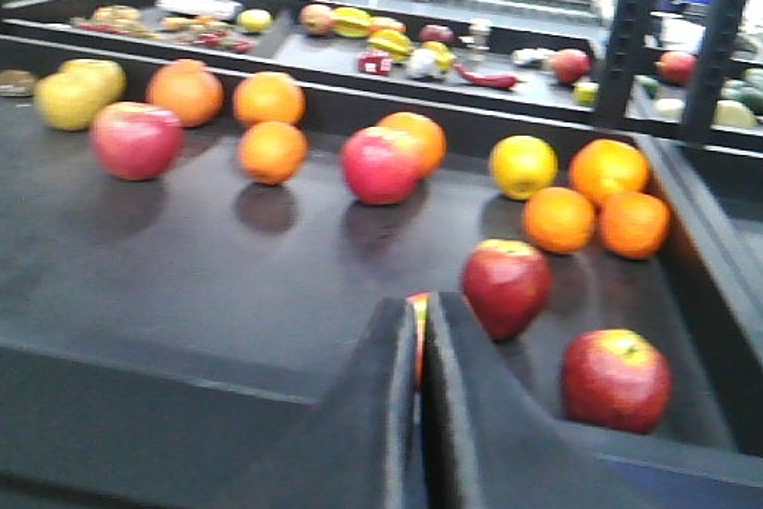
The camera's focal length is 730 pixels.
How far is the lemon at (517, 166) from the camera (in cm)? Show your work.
True size ~ 8.1 cm
Edges: (495, 180), (549, 147)
Size in the image = sqrt((549 - 495)**2 + (180 - 147)**2) = 63 px
Depth = focal length * true size / size in the image = 730 * 8.1 / 63 = 93.9 cm
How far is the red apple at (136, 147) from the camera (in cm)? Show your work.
True size ~ 8.8 cm
Edges: (136, 102), (136, 179)
Size in the image = 179 - 102 = 77 px
Depth = focal length * true size / size in the image = 730 * 8.8 / 77 = 83.4 cm
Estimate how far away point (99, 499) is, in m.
0.47
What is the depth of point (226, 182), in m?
0.89
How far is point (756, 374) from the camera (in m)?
0.54
